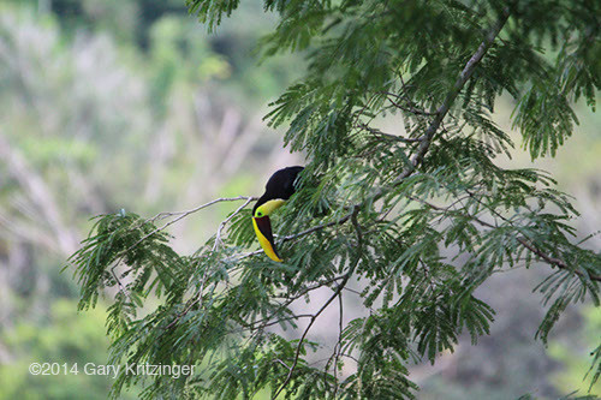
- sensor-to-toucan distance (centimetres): 304
